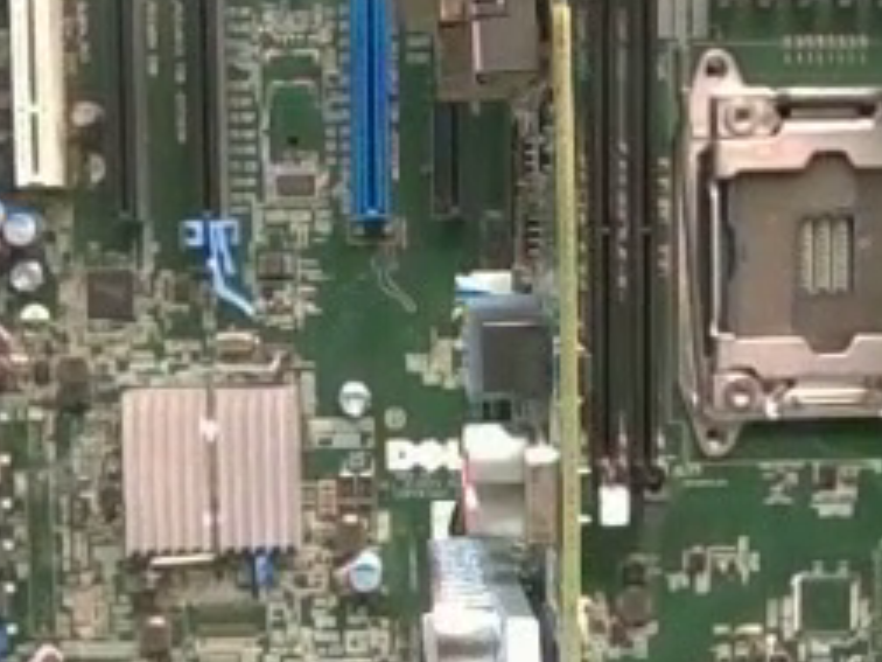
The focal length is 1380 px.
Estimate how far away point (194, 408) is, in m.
0.349
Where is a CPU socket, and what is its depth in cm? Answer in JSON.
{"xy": [820, 194], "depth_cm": 35.1}
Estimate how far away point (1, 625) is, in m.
0.355
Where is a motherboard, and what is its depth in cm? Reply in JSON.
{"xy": [253, 260], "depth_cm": 35.1}
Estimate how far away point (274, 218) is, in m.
0.350
